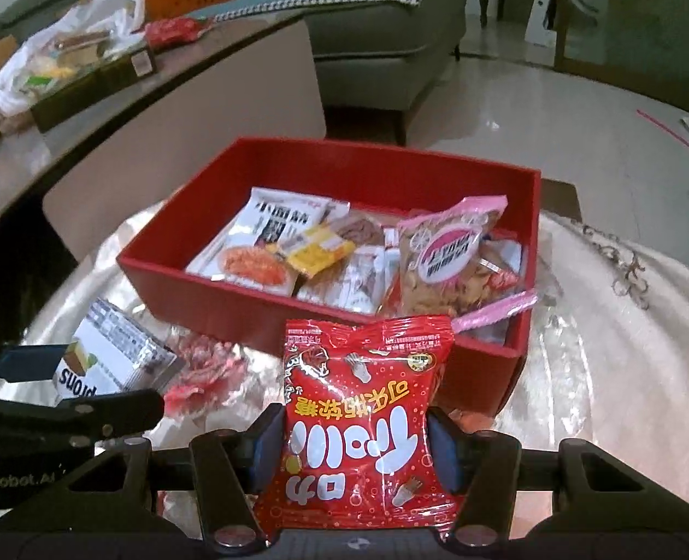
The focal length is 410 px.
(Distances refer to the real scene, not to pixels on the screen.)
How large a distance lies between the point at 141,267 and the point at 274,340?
110 mm

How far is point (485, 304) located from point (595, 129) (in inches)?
46.43

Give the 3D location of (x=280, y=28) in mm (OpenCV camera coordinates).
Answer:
(-113, -439, 603)

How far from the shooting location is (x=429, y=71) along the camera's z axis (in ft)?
3.09

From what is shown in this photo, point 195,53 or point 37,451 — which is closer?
point 37,451

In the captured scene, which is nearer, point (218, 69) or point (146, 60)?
point (146, 60)

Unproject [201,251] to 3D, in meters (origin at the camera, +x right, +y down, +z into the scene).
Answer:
(-0.129, -0.027, 0.351)

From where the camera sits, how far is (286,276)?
0.29m

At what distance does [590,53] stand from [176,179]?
172.9cm

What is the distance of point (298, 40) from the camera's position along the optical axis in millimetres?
660

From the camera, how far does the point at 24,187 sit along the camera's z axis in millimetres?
306

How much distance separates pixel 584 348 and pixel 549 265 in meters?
0.09

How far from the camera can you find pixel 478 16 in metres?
2.17

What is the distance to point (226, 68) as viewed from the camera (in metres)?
0.53

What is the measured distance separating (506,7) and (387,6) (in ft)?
7.35

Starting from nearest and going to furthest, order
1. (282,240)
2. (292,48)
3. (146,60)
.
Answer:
(282,240)
(146,60)
(292,48)

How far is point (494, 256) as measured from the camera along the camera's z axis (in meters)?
0.21

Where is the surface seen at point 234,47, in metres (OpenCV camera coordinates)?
(-0.165, -0.350, 0.522)

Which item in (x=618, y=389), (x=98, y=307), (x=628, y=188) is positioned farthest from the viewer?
(x=628, y=188)

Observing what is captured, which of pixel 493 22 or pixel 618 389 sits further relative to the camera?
pixel 493 22

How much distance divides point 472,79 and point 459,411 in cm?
143.7

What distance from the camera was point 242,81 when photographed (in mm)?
568

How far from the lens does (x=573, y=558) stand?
4.1 centimetres
